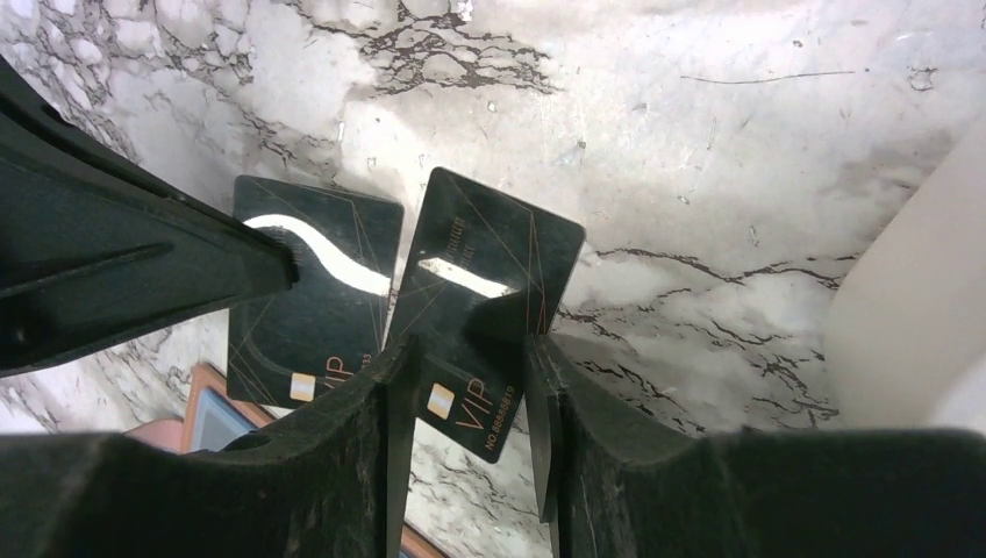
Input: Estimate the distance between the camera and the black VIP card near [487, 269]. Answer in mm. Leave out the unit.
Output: 155
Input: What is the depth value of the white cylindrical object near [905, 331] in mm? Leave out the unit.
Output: 103
